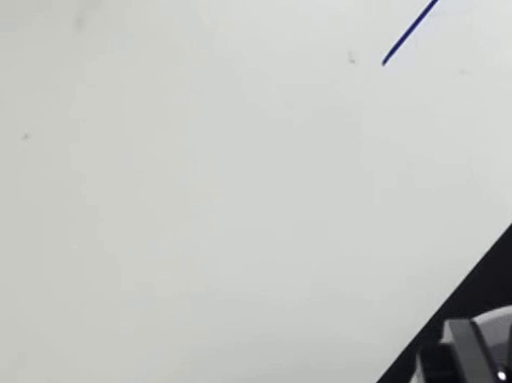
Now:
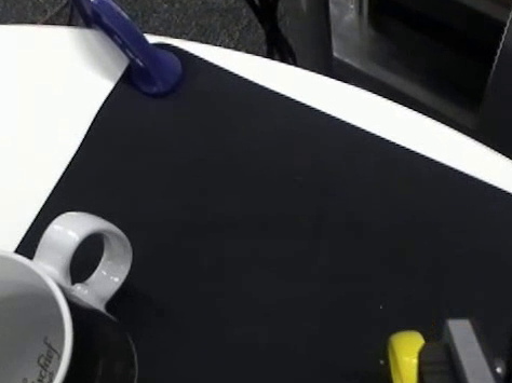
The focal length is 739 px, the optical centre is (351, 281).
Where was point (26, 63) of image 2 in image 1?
out of view
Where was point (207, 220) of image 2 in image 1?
out of view
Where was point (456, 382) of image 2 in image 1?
on the gripper
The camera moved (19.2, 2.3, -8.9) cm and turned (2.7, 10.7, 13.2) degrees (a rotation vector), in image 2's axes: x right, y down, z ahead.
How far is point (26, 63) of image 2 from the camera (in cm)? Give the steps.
Match in image 1: out of view, so can't triangulate
Depth by eye ≈ 47.0 cm
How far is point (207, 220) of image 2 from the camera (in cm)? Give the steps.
Match in image 1: out of view, so can't triangulate
Depth by eye ≈ 44.0 cm
